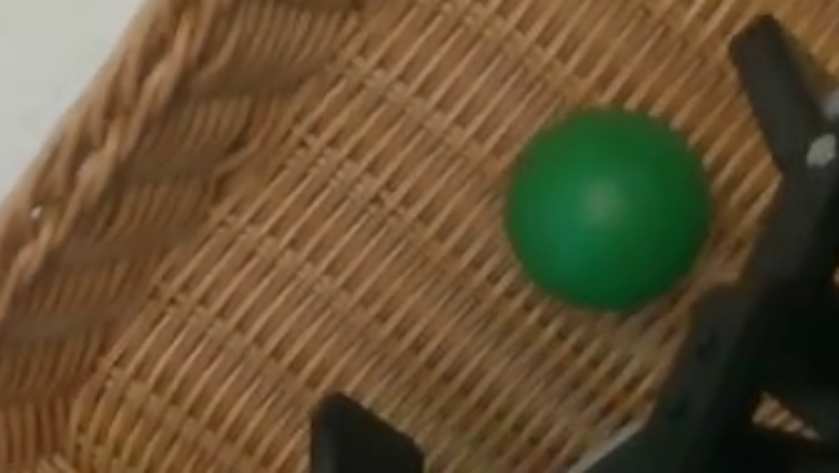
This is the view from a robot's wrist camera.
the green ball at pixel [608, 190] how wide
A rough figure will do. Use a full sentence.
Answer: The green ball at pixel [608, 190] is roughly 4 centimeters across.
